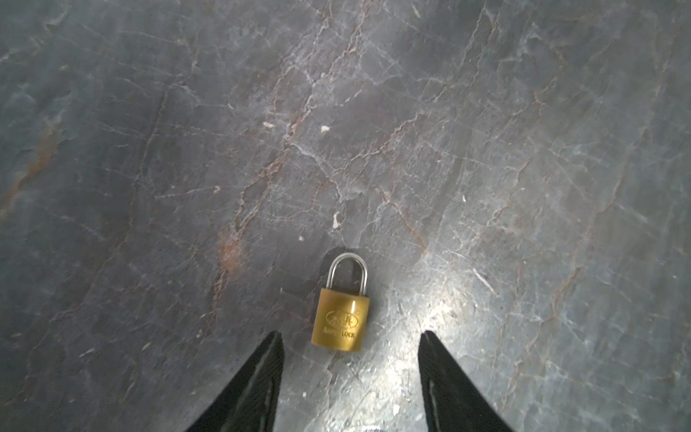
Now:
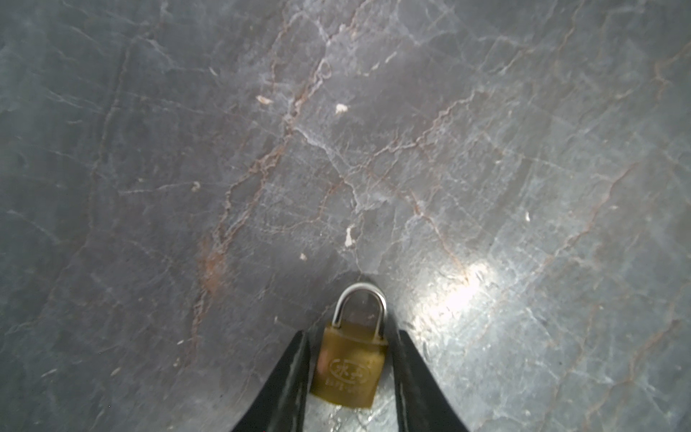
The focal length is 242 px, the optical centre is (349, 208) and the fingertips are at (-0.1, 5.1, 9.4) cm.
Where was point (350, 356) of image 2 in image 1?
[342, 308]
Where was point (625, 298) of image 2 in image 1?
[540, 254]
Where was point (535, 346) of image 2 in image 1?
[481, 296]
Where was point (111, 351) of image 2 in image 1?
[142, 328]
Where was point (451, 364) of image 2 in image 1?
[420, 315]
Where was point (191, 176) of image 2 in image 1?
[213, 182]
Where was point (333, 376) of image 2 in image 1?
[329, 325]
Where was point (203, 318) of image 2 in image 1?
[222, 294]
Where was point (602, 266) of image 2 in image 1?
[521, 231]
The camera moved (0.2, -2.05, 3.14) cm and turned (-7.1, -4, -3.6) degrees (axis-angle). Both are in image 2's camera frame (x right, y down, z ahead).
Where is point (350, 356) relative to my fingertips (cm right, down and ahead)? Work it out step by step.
Match in image 1: (342, 308)
Lens distortion: small
Corrected for the turn = (342, 308) rotated by (7.1, 4, 3.6) degrees = (354, 274)
Parallax in y = 274 - 356 = -82 px
Pixels from centre = 274 - 208 = 66 px
Depth = (focal length * move down - pixels from centre * move ahead) / parallax = (242 * (-2.05) - 66 * 3.14) / (-82) = (-496.1 - 207.24) / (-82) = -703.34 / (-82) = 8.6 cm
Right of the camera ~ 0.0 cm
Down from the camera ~ 4.9 cm
From the fingertips = (right, down, depth) - fingertips = (0.0, 4.9, 8.6) - (-0.1, 5.1, 9.4) = (0.1, -0.2, -0.8) cm
If I closed now, would that point be between the fingertips? yes
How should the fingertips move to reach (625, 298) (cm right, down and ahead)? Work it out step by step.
Match in image 1: (540, 254)
Lens distortion: small
Corrected for the turn = (540, 254) rotated by (7.1, 4, 3.6) degrees = (562, 238)
Parallax in x = 562 - 625 = -63 px
Pixels from centre = 562 - 349 = 213 px
Depth = (focal length * move right - pixels from centre * move ahead) / parallax = (242 * 0.2 - 213 * 3.14) / (-63) = (48.4 - 668.82) / (-63) = -620.42 / (-63) = 9.8 cm
Right of the camera ~ 11.2 cm
Down from the camera ~ 3.5 cm
From the fingertips = (right, down, depth) - fingertips = (11.2, 3.5, 9.8) - (-0.1, 5.1, 9.4) = (11.3, -1.6, 0.4) cm
If I closed now, would that point be between the fingertips? no
